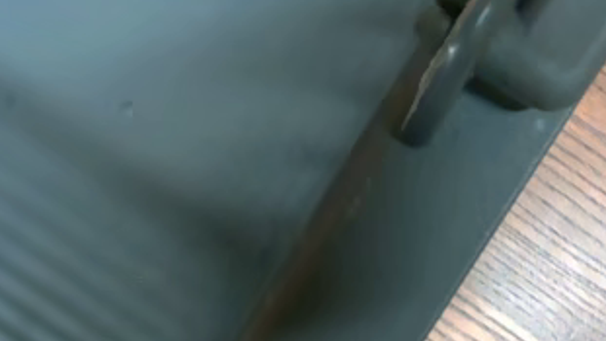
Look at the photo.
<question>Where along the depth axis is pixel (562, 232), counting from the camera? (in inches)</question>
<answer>Close to 12.5 in.</answer>
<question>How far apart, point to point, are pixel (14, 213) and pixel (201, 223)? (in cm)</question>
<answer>Best guess: 9.8 cm.</answer>
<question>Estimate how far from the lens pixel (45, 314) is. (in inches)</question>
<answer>Roughly 13.0 in from the viewpoint.</answer>
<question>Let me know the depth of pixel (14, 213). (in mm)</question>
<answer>About 335 mm from the camera.</answer>
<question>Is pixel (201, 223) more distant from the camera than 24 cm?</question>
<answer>Yes</answer>
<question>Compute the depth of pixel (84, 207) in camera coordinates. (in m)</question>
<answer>It's roughly 0.329 m from the lens.</answer>
